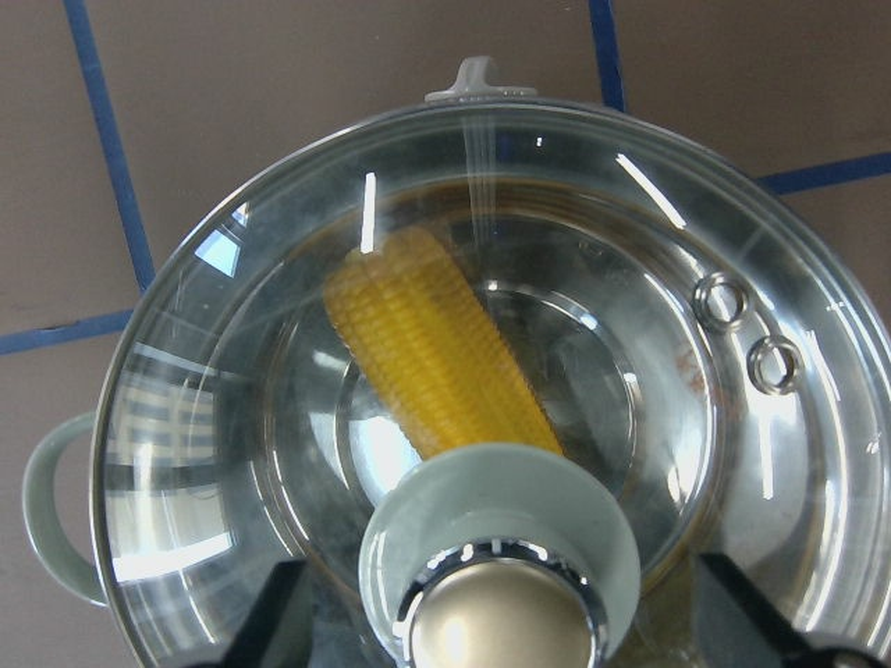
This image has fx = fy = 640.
Input: Locate a knob with one point. Write "NOT_FOUND" for anything that's not in the picture.
Output: (500,628)
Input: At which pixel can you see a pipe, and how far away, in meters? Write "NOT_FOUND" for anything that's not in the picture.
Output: NOT_FOUND
